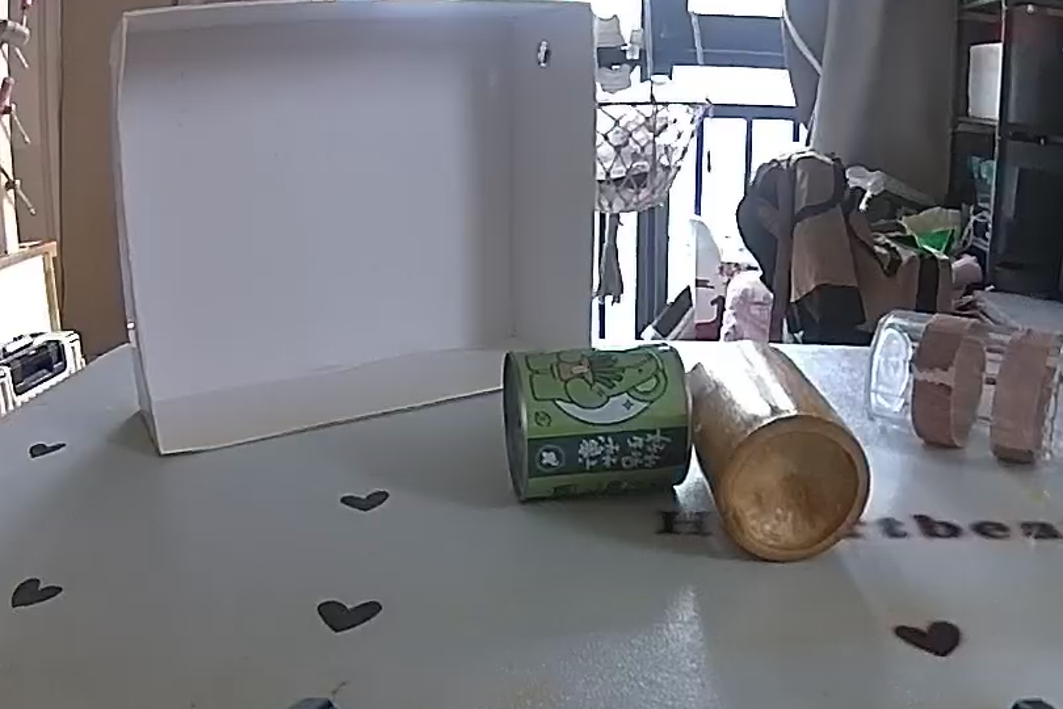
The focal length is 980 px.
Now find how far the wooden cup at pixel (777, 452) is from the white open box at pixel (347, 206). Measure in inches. 16.1 in
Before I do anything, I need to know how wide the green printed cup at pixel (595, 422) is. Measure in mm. 90 mm
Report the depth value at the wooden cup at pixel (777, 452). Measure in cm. 42.1 cm
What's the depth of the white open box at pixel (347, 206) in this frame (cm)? 65.8 cm
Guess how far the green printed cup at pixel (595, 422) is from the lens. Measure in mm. 459 mm
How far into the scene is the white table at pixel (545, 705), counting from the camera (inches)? 13.1 in
